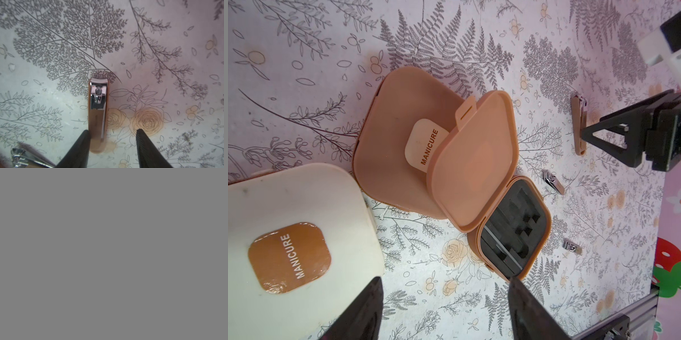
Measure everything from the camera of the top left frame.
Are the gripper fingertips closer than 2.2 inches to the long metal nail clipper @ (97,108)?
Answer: yes
